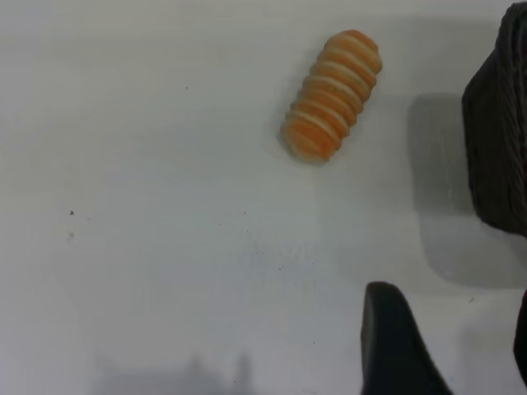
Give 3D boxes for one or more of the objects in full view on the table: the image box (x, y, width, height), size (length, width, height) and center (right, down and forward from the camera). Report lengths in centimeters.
- orange bread roll: [282, 30, 100, 130], [13.8, 6.1, 4.3], [6.7, -9.8, 50.1] cm

